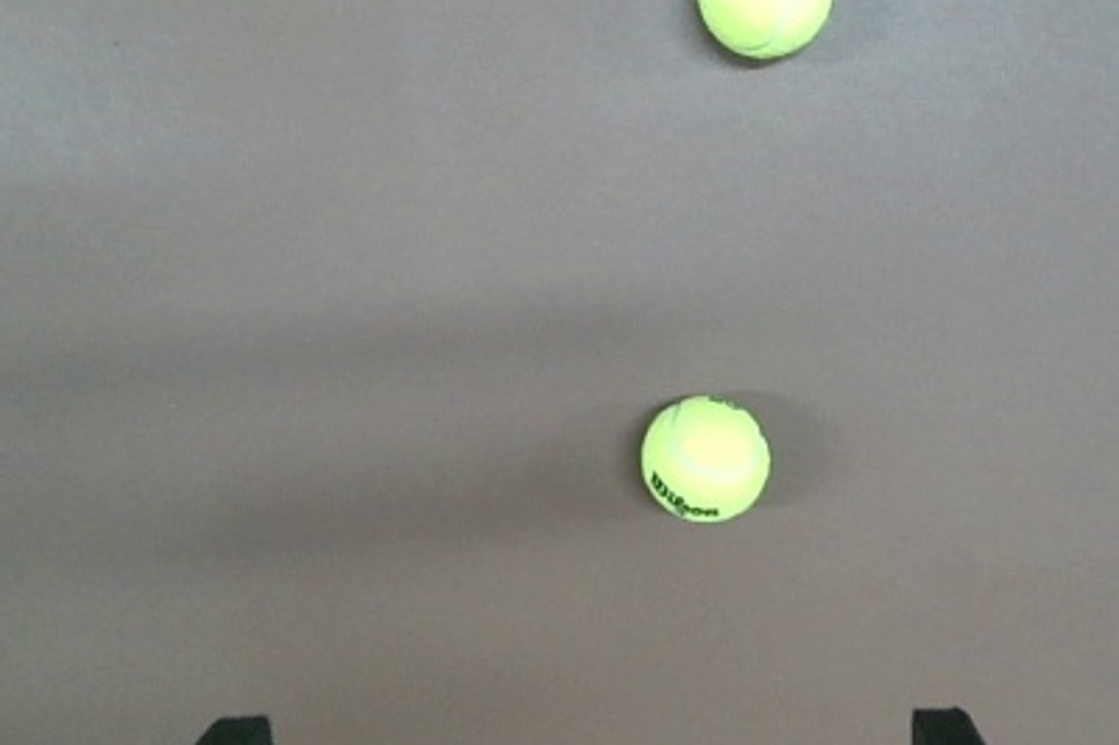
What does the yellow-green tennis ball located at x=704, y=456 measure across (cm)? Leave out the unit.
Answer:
6.7
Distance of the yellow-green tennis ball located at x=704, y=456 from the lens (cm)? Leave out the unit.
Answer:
56.3
